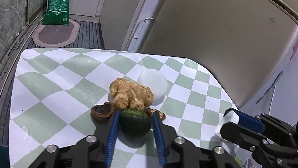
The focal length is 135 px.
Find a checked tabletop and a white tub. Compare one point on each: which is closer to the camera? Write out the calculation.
Checked tabletop: pixel (53, 88), depth ≈ 10.6 cm
White tub: pixel (153, 82), depth ≈ 16.3 cm
Compare the depths: 10.6 < 16.3
Answer: checked tabletop
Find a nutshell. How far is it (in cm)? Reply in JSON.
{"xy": [101, 110], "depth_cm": 11.5}
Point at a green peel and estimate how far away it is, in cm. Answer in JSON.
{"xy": [135, 121], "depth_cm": 10.4}
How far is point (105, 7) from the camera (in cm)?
103.8
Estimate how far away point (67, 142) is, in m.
0.09
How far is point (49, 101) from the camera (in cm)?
9.5
